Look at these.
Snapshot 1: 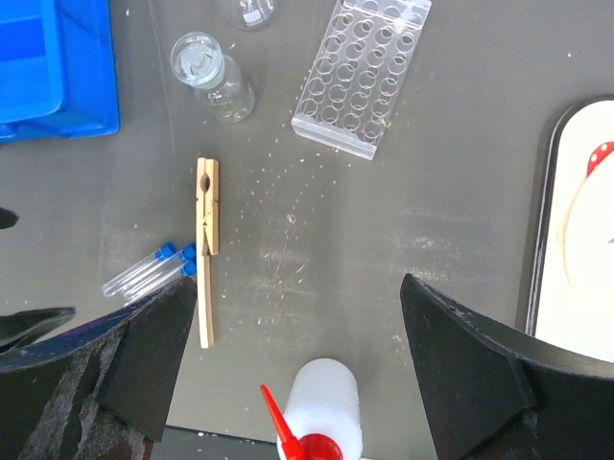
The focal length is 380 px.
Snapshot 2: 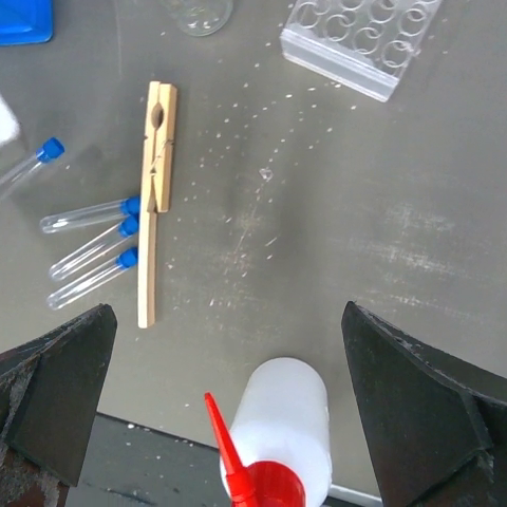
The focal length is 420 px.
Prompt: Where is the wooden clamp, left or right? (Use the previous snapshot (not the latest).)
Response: Left

